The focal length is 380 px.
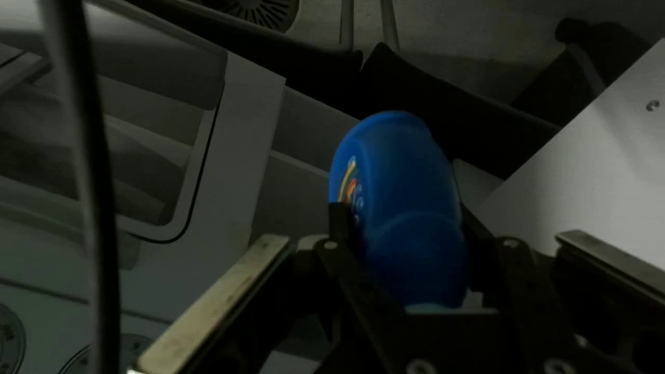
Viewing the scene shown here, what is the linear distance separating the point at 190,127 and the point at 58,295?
17.2 centimetres

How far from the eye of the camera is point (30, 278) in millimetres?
201

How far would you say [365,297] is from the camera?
0.094 meters

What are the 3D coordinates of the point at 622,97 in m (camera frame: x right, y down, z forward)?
(0.213, -0.066, 0.280)

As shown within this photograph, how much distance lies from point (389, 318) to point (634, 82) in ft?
0.977

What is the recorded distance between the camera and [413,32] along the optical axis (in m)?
0.895

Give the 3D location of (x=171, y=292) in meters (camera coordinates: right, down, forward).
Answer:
(-0.099, 0.064, 0.234)

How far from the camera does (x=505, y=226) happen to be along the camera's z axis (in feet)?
1.132

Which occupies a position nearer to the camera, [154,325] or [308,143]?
[154,325]

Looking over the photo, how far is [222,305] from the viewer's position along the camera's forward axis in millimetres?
97

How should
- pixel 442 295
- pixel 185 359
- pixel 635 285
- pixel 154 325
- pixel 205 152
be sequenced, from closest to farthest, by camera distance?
pixel 185 359
pixel 635 285
pixel 442 295
pixel 154 325
pixel 205 152

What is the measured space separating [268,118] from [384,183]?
0.271 metres

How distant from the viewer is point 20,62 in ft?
0.849

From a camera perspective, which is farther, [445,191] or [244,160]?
[244,160]

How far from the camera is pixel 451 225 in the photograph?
131 millimetres

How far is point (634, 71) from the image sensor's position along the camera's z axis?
10.95 inches

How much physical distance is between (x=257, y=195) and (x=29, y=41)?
18.4 cm

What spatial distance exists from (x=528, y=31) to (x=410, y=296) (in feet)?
3.090

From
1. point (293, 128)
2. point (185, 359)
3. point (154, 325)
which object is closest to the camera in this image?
point (185, 359)

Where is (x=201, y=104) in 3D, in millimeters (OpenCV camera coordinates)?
(-101, -65, 295)

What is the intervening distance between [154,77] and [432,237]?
0.235 m

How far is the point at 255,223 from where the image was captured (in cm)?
42.7

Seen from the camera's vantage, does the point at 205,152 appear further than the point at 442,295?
Yes
